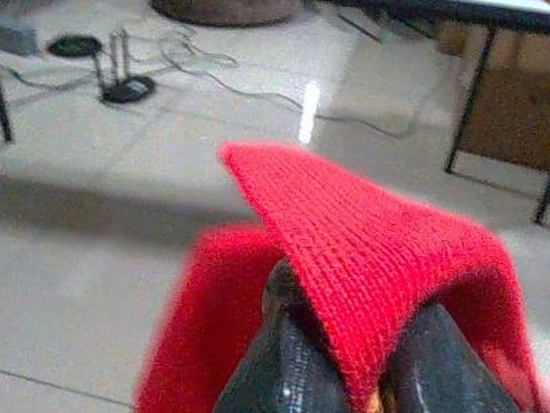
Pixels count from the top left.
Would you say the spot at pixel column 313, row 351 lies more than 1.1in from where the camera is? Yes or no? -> Yes.
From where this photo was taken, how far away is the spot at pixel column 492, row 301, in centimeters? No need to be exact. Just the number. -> 9
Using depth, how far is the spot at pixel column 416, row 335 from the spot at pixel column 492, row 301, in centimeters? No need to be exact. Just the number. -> 3
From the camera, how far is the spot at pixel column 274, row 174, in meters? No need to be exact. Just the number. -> 0.09
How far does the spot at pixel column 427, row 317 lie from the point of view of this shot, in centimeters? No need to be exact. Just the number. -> 7
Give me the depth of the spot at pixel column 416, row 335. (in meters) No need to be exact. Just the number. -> 0.07
